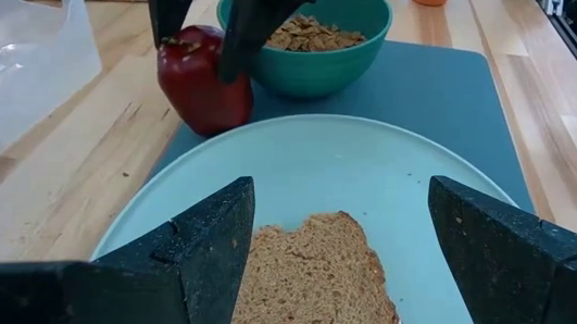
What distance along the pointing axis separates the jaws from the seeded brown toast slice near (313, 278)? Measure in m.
0.055 m
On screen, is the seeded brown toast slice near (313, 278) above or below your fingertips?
below
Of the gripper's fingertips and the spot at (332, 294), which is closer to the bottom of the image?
the spot at (332, 294)
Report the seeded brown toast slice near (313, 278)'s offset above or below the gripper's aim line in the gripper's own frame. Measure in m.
down 0.084 m
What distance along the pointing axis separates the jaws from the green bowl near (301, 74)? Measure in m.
0.170 m
